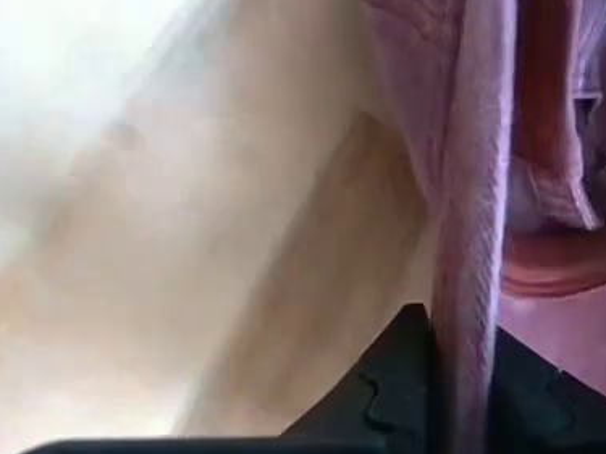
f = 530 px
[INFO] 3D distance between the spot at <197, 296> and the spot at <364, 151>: 2.5 in.
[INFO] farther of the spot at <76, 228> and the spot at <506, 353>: The spot at <76, 228>.
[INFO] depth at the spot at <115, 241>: 5.1 in.
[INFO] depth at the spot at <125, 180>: 5.2 in.
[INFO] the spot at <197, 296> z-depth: 5.4 in.
